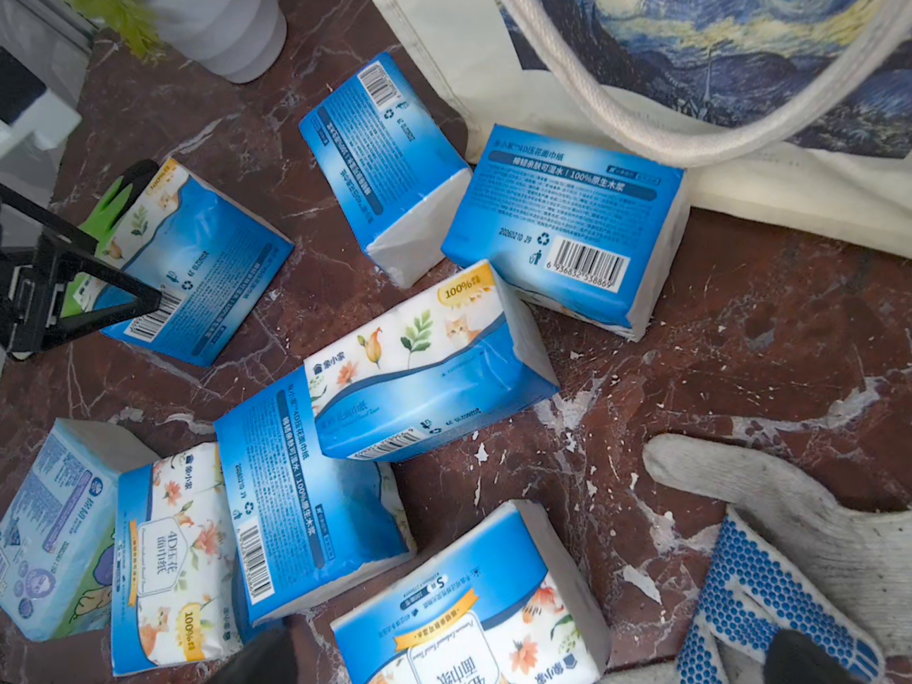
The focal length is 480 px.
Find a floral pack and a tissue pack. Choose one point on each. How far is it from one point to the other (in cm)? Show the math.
Floral pack: pixel (177, 609), depth ≈ 30.8 cm
Tissue pack: pixel (483, 638), depth ≈ 24.6 cm
Difference in the image plane ≈ 20.4 cm
Depth difference = 30.8 − 24.6 = 6.2 cm
Straight-line distance = √(difference in the image plane² + depth difference²) = √(20.4² + 6.2²) = 21.3 cm
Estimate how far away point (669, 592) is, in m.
0.29
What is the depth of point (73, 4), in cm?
38.9
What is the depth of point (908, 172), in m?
0.23
